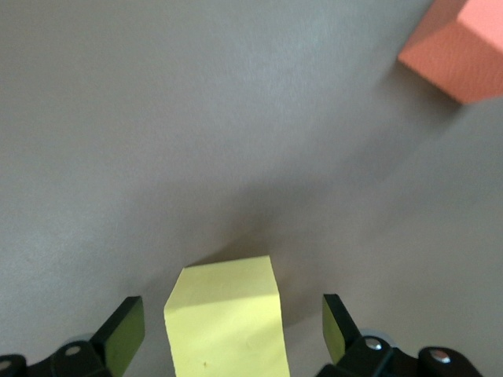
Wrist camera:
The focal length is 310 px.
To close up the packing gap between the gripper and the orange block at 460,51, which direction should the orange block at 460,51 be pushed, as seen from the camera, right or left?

Left.

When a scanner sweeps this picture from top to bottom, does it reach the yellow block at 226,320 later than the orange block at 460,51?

Yes.

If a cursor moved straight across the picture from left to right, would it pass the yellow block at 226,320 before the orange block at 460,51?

Yes.

